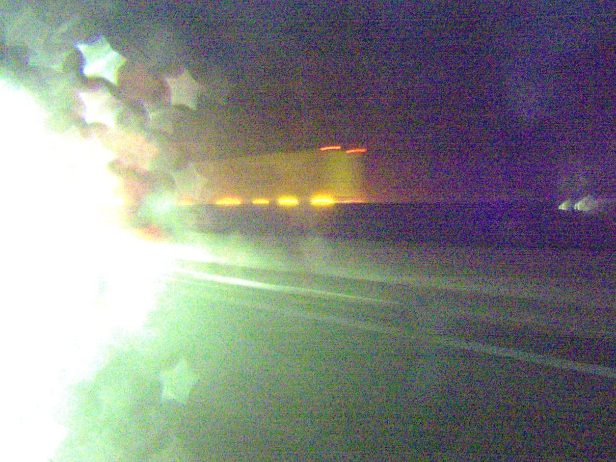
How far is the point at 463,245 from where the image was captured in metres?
6.77

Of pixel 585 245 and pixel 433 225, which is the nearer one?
pixel 585 245

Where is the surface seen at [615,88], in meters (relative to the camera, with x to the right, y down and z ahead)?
(18.60, -8.37, 29.46)

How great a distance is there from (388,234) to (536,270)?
2658 millimetres

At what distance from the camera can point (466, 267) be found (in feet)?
21.9

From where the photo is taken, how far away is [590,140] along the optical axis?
31.9m

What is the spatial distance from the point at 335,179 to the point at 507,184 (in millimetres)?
13558

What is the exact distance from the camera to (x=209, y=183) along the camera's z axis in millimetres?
38169

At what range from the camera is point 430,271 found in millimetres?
7066

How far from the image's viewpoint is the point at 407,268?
7340 mm

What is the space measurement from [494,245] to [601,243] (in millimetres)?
1236

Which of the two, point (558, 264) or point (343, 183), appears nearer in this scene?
point (558, 264)

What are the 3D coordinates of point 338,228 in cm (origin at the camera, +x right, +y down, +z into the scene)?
(55, -4, 927)

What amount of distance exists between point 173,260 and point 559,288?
8.35m

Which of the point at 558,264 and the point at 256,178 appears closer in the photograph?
the point at 558,264

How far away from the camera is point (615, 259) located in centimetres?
546

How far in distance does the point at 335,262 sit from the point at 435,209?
2.45m

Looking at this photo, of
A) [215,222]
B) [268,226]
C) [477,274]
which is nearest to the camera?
[477,274]

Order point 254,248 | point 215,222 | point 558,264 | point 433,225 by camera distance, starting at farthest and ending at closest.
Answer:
point 215,222
point 254,248
point 433,225
point 558,264

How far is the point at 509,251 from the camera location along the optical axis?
6297 millimetres

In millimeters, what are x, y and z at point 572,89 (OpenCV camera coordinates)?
(16623, -8623, 30745)

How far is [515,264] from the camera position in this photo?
625cm

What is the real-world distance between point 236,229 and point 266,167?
22.5 meters
